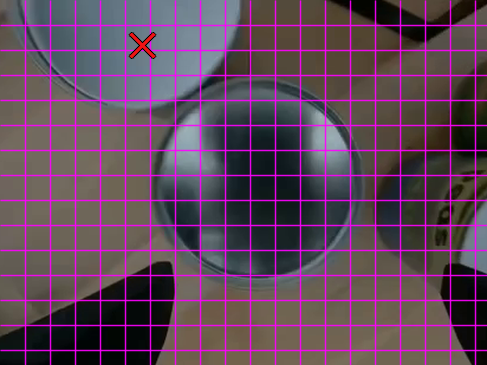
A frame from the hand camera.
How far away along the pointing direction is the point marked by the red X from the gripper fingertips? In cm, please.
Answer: About 2.4 cm
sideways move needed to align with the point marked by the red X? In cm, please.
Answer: 5.0 cm left
